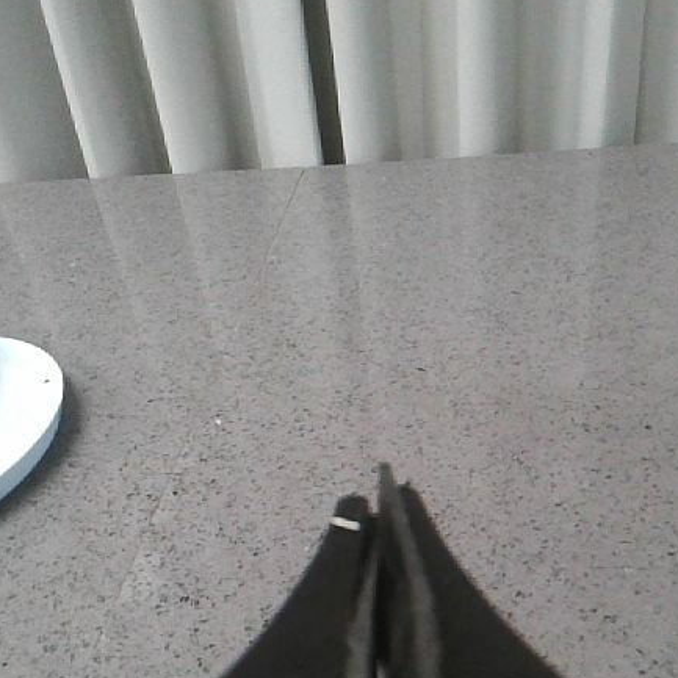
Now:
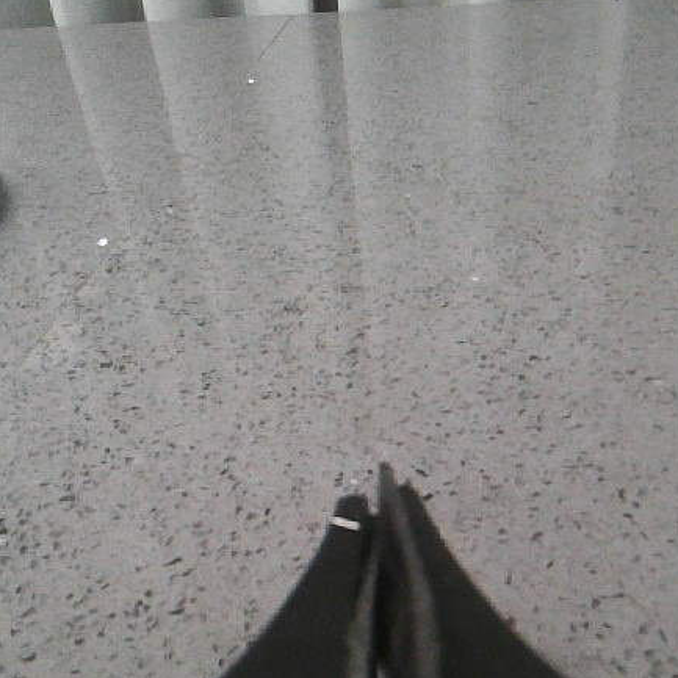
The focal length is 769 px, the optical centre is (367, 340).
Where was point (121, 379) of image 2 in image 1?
[198, 615]
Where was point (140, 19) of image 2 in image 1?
[166, 171]
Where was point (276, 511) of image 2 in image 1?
out of view
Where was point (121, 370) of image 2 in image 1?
[197, 604]
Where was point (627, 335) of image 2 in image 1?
[591, 570]
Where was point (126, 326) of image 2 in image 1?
[195, 556]
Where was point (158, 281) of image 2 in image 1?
[216, 504]
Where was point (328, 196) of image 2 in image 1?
[348, 405]
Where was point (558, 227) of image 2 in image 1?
[538, 447]
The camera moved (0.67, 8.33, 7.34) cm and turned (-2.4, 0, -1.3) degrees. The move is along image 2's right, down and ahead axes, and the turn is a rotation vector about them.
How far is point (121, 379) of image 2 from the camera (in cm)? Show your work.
Same point in image 1: (198, 615)
Lens distortion: small
With the camera's turn undone = (198, 615) rotated by (2.4, 0, 1.3) degrees = (195, 575)
Parallax in y = 575 - 379 = 196 px
Pixels from centre = 575 - 340 = 235 px
Depth = (focal length * move down - pixels from centre * move ahead) / parallax = (769 * 8.33 - 235 * 7.34) / 196 = (6405.77 - 1724.9) / 196 = 4680.87 / 196 = 23.9 cm
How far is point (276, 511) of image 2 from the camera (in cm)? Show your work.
Same point in image 1: out of view, so can't triangulate
Depth: about 19.1 cm
